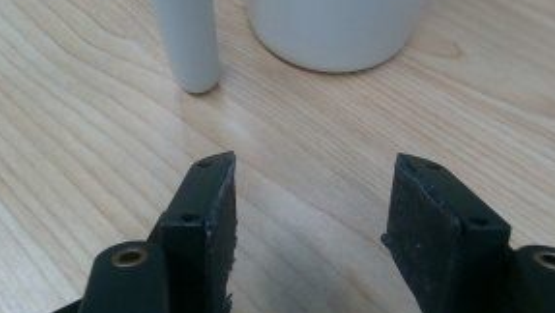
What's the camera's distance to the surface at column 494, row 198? 0.144 m
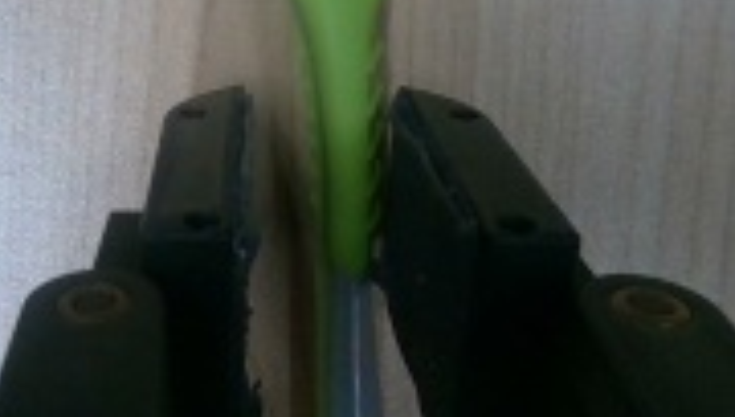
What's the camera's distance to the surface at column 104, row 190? 0.111 m
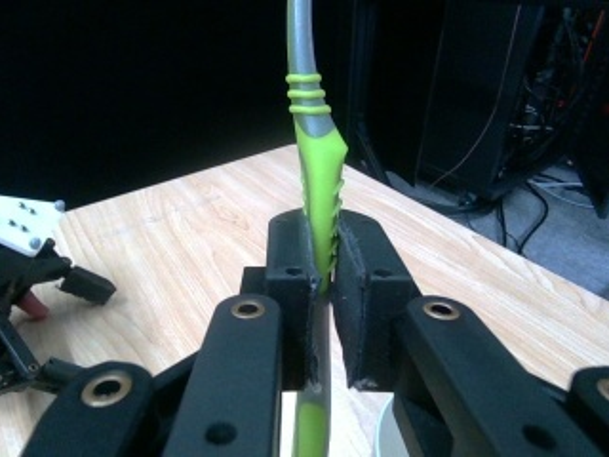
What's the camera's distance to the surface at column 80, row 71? 0.617 m
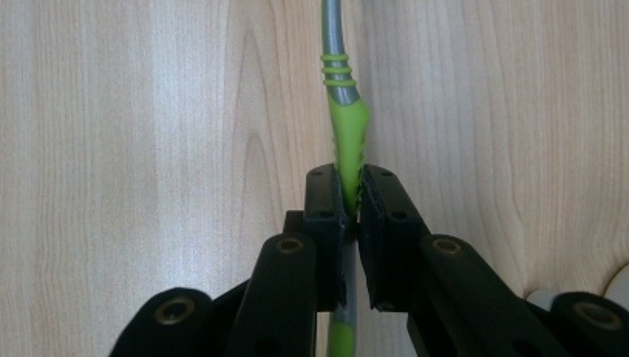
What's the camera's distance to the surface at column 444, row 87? 0.169 m
